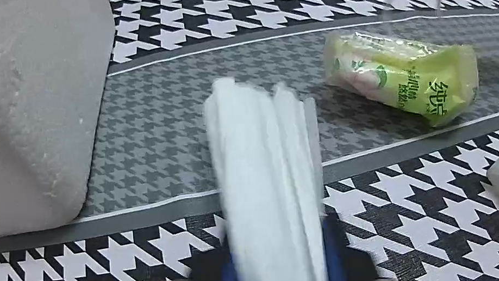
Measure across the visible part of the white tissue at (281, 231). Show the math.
Real size ≈ 3.2 cm
Edges: (228, 239), (320, 226)
Size in pixels = √((320 - 228)² + (239 - 226)²) = 93 px
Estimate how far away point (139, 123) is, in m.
0.168
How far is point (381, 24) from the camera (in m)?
0.227
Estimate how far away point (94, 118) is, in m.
0.164
